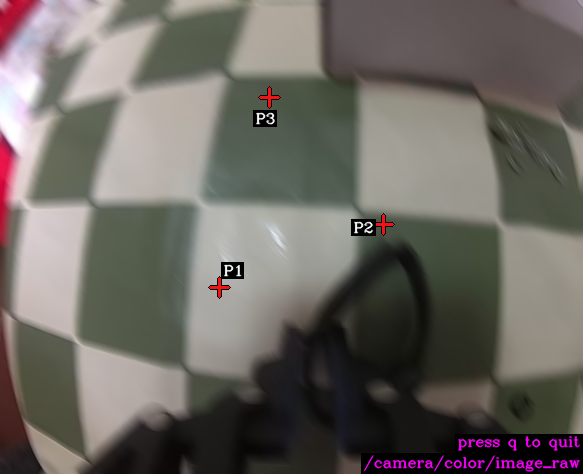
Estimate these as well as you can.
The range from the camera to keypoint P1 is 136 millimeters.
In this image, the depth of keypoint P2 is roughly 135 millimeters.
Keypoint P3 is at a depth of 155 millimeters.
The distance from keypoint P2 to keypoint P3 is 91 millimeters.
